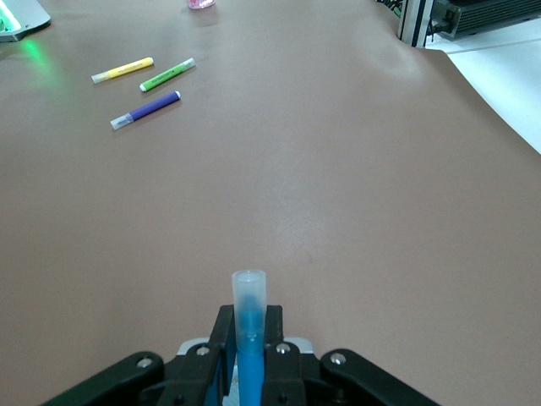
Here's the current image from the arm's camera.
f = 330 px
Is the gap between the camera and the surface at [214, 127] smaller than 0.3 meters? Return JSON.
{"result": false}
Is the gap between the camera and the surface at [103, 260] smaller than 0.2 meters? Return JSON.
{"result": false}
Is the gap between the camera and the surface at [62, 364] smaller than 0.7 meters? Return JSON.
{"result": true}
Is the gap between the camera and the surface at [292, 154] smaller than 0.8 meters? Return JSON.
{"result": true}
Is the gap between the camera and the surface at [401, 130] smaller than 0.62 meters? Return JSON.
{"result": true}
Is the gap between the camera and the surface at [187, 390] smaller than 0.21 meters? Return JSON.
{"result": true}
